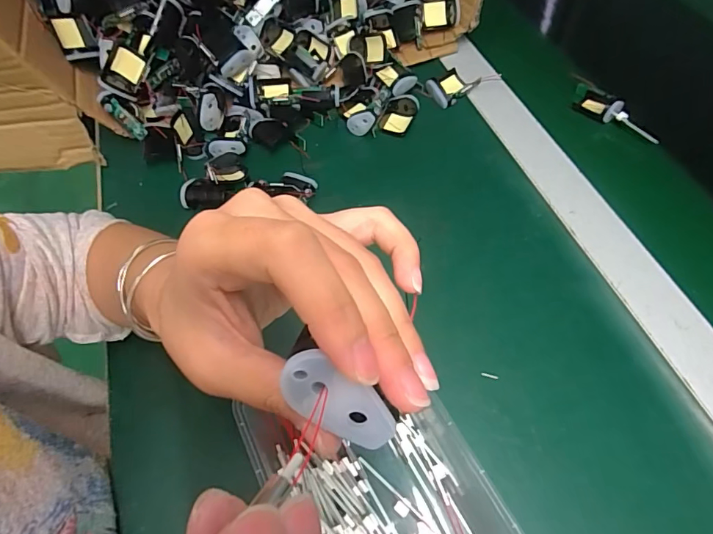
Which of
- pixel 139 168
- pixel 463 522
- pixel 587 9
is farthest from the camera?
pixel 587 9

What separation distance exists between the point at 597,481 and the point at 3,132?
1.948ft

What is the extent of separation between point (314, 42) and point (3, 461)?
456 millimetres

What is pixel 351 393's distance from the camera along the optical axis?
122 millimetres

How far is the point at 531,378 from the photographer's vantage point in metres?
0.32

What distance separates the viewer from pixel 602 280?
35.6cm

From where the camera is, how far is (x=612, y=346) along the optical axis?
0.32 m

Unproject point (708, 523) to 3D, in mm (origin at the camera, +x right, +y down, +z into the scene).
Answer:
(216, 157, 265)

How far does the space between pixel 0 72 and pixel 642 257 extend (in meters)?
0.57

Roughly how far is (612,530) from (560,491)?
3.4 centimetres

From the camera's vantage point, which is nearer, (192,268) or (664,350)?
(192,268)

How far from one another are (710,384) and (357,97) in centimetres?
40.8

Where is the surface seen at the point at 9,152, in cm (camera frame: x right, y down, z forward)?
(-35.2, -11.6, 46.5)

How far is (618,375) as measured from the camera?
313 millimetres

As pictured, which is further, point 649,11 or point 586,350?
point 649,11

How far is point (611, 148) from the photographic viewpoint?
0.48 m

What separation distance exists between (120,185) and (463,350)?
1.248 ft

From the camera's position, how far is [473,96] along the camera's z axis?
0.48 metres

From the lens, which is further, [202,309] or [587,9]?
[587,9]

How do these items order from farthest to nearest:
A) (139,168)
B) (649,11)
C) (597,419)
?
1. (649,11)
2. (139,168)
3. (597,419)

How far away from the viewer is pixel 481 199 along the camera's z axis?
1.354 ft

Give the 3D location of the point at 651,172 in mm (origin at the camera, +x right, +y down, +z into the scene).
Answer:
(313, -101, 459)

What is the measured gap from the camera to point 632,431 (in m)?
0.29
